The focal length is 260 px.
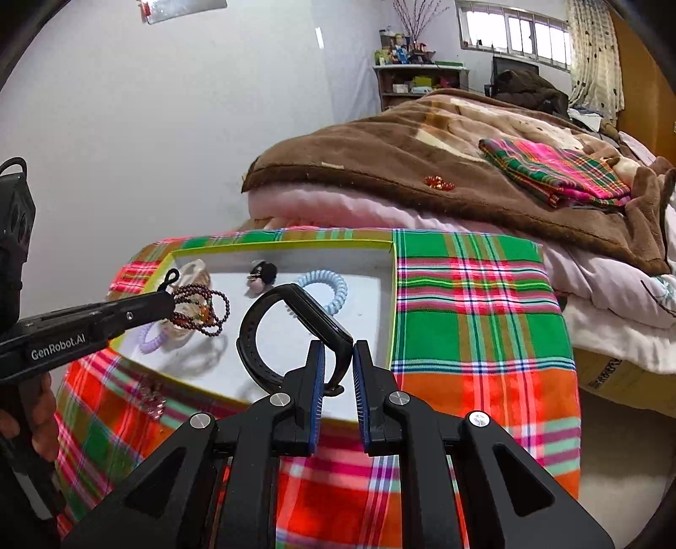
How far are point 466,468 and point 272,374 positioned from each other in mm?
102

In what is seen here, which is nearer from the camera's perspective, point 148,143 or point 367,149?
point 367,149

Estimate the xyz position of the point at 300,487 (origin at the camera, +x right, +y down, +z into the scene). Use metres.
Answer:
(-0.023, 0.131, 0.129)

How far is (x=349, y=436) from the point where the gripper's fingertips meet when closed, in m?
0.066

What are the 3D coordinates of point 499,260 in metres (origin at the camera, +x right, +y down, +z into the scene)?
(0.164, -0.023, 0.223)

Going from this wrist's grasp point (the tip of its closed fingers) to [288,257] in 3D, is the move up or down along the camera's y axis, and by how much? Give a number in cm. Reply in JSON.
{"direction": "up", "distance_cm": 6.3}

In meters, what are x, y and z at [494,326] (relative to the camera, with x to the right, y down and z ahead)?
(0.128, 0.034, 0.181)

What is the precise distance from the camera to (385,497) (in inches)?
4.55

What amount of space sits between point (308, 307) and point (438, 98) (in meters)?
1.240

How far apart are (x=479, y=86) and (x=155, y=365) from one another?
2460 millimetres

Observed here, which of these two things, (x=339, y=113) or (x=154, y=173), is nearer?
(x=154, y=173)

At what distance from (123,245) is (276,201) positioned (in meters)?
0.723

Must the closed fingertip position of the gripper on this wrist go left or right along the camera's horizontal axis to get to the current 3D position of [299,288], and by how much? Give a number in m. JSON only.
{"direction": "left", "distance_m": 0.020}

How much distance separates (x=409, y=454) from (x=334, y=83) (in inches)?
72.43

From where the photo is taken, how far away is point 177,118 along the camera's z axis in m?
0.705

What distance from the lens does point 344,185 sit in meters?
0.391

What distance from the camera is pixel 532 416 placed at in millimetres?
124

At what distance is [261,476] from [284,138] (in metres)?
1.432

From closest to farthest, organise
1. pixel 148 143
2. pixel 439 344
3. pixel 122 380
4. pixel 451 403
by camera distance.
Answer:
pixel 451 403 < pixel 439 344 < pixel 122 380 < pixel 148 143

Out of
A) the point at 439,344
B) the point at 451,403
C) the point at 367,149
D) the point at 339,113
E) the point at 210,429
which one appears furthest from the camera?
the point at 339,113

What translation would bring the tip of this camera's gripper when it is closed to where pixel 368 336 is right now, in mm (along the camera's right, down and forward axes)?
(24, 4, 68)

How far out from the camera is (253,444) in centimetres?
5.7

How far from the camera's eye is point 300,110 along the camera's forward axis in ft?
3.937

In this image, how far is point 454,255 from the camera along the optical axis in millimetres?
237

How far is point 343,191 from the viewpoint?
391mm

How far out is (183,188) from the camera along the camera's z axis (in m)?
0.859

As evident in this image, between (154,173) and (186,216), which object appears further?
(186,216)
